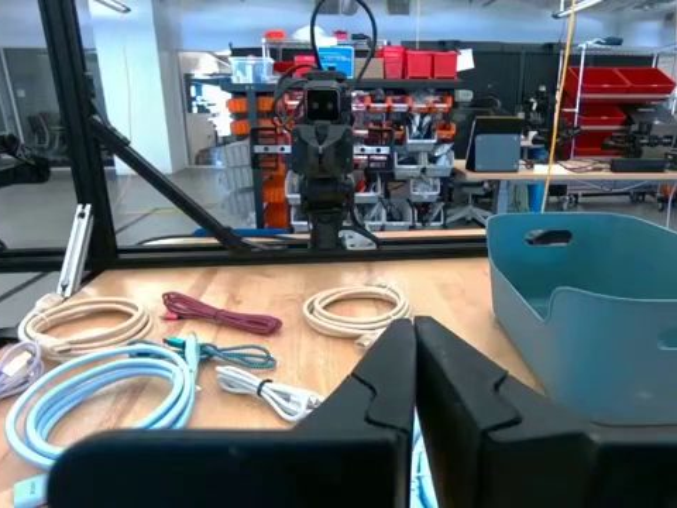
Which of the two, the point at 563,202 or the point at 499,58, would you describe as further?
the point at 499,58

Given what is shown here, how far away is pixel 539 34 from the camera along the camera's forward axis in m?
4.343

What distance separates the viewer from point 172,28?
4.911 m

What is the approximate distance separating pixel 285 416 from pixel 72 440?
16.6cm

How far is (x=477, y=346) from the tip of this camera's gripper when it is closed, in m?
0.408

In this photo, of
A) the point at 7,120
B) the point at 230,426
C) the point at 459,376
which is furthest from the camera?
the point at 7,120

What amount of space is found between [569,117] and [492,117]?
4.860 feet

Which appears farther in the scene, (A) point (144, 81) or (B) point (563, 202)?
(A) point (144, 81)

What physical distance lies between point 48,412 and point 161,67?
5311 mm

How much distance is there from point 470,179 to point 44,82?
461.7cm

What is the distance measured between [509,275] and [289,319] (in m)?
0.273

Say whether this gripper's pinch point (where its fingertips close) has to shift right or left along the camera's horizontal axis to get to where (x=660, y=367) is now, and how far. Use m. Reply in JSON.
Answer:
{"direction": "right", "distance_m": 0.218}

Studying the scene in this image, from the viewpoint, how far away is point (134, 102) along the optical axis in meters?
5.036

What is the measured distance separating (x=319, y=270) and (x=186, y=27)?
199.64 inches

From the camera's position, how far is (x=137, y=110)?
505.4cm

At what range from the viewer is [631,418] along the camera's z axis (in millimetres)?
338

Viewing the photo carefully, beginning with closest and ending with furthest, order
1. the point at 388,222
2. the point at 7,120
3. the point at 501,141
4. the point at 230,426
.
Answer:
the point at 230,426, the point at 501,141, the point at 388,222, the point at 7,120

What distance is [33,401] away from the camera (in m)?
0.397

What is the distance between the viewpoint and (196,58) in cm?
502.3

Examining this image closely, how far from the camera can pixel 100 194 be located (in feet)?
2.390

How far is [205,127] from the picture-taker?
5.227 meters

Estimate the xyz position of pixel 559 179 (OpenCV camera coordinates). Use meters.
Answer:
(1.124, -0.377, 2.245)

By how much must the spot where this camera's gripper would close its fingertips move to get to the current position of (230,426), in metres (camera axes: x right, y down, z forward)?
(-0.105, 0.122, 0.268)

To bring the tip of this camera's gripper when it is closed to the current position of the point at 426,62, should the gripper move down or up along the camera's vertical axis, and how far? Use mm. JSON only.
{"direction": "up", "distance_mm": 968}

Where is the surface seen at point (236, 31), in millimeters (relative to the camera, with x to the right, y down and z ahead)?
(-1079, -2359, 4891)

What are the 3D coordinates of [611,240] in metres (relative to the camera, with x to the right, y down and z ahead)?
(0.317, -0.016, 0.508)

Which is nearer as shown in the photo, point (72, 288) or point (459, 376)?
point (459, 376)
